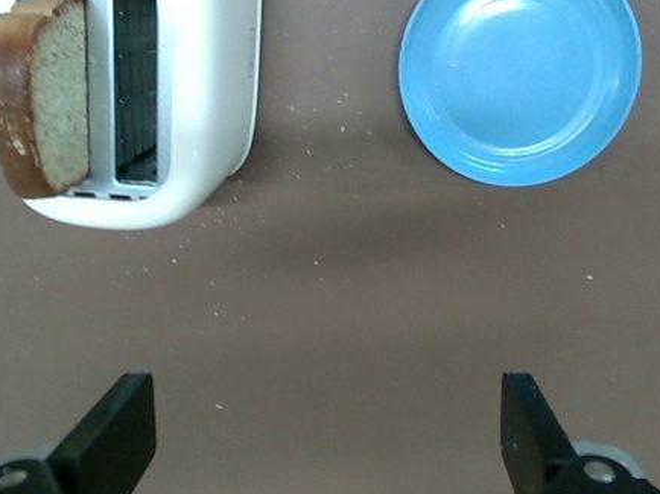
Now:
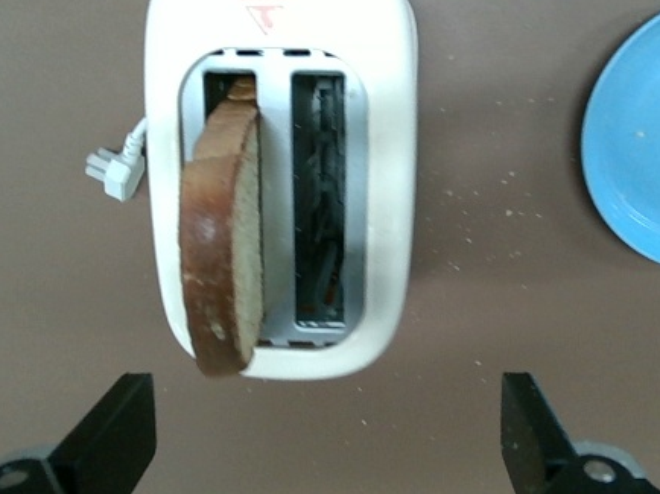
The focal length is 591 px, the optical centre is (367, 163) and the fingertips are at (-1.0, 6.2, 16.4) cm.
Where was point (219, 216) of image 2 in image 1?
[20, 52]
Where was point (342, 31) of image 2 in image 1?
out of view
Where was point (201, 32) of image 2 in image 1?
out of view
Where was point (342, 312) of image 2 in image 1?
[157, 171]
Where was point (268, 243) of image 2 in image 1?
[93, 111]
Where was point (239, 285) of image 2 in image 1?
[45, 118]
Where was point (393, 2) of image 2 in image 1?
out of view
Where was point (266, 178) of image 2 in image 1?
[92, 53]
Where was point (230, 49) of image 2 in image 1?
out of view
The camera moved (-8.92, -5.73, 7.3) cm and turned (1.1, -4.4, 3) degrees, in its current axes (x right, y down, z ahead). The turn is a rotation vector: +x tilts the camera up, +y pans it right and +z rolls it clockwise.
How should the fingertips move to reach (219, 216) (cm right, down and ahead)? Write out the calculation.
Match in image 1: (20, 52)
Lens distortion: small
Corrected for the turn = (20, 52) rotated by (-1.1, 4.4, -3) degrees = (75, 84)
Disparity in x = 75 - 219 = -144 px
Pixels from centre = 75 - 367 = -292 px
Depth = (focal length * move right - pixels from centre * move ahead) / disparity = (591 * (-8.92) - (-292) * 7.3) / (-144) = (-5271.72 - (-2131.6)) / (-144) = -3140.12 / (-144) = 21.8 cm
Right of the camera = (x - centre x) * depth / focal length = (219 - 367) * 21.8 / 591 = -5.5 cm
Down from the camera = (y - centre y) * depth / focal length = (216 - 163) * 21.8 / 591 = 2.0 cm
From the fingertips = (right, down, depth) - fingertips = (-5.5, 2.0, 21.8) - (-1.0, 6.2, 16.4) = (-4.5, -4.2, 5.4) cm
Between the fingers? no
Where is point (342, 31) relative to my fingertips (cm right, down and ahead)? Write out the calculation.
Match in image 1: out of view, so can't triangulate
Depth by eye: about 26.3 cm
Right of the camera = (x - centre x) * depth / focal length = (342 - 367) * 26.3 / 591 = -1.1 cm
Down from the camera = (y - centre y) * depth / focal length = (31 - 163) * 26.3 / 591 = -5.9 cm
From the fingertips = (right, down, depth) - fingertips = (-1.1, -5.9, 26.3) - (-1.0, 6.2, 16.4) = (-0.1, -12.1, 9.9) cm
Between the fingers? no
